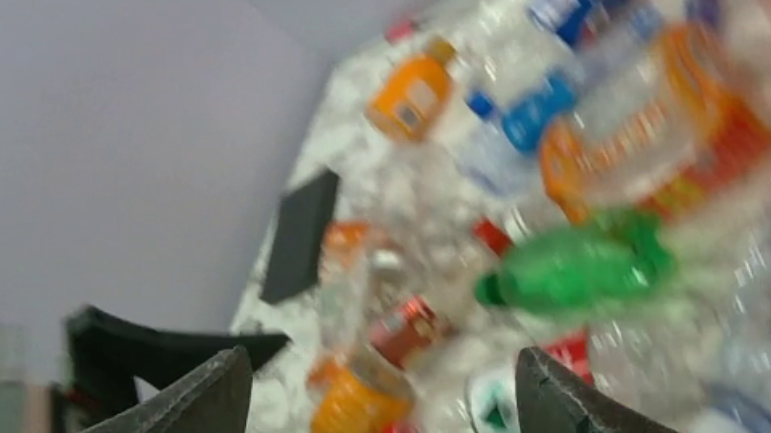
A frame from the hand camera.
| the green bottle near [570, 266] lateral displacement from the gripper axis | Right 11 centimeters. |
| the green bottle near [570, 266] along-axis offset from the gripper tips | 19 centimeters. |
